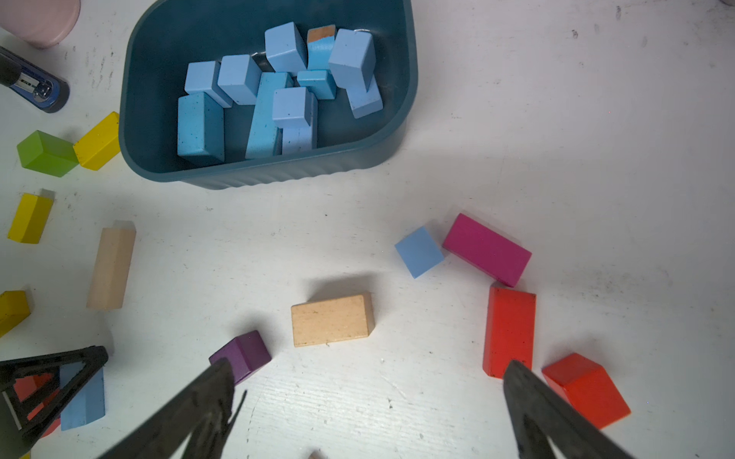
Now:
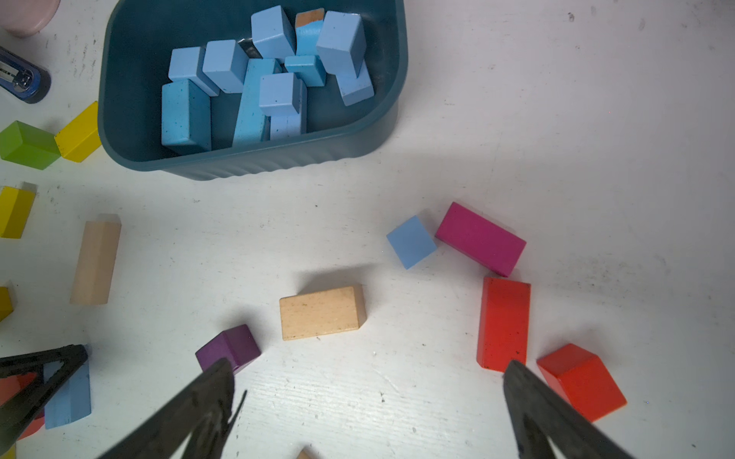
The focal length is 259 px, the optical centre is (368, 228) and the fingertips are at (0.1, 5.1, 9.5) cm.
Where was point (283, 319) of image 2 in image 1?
[294, 326]
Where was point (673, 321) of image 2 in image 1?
[676, 332]
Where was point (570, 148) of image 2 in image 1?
[574, 160]
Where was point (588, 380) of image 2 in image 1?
[593, 390]
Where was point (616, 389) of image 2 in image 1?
[620, 399]
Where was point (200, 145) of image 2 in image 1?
[214, 155]
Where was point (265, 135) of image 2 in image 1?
[277, 146]
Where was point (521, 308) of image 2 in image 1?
[527, 318]
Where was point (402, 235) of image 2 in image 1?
[410, 245]
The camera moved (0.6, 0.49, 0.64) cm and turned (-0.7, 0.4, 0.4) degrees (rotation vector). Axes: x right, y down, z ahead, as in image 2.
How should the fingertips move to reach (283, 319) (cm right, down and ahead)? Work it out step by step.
Match in image 1: (294, 326)
Lens distortion: small
Without the rotation = (294, 326) rotated by (0.7, -0.4, -0.4) degrees = (293, 323)
Parallax in x = 293 - 283 = 10 px
Pixels from centre = 293 - 368 = -75 px
Depth = (focal length * move right - pixels from centre * move ahead) / parallax = (259 * 0.6 - (-75) * 0.64) / 10 = (155.4 - (-48)) / 10 = 203.4 / 10 = 20.3 cm
Right of the camera: about -6.7 cm
Down from the camera: about 6.7 cm
From the fingertips = (right, down, depth) - fingertips = (-6.7, 6.7, 20.3) - (0.1, 5.1, 9.5) = (-6.8, 1.6, 10.8) cm
Between the fingers? no
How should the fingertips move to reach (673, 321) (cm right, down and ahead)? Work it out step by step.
Match in image 1: (676, 332)
Lens distortion: small
Without the rotation = (676, 332) rotated by (0.7, -0.4, -0.4) degrees = (671, 325)
Parallax in y = 325 - 321 = 4 px, too small to triangulate
Depth: about 18.3 cm
Right of the camera: about 21.7 cm
Down from the camera: about 6.2 cm
From the fingertips = (right, down, depth) - fingertips = (21.7, 6.2, 18.3) - (0.1, 5.1, 9.5) = (21.6, 1.1, 8.8) cm
Between the fingers? no
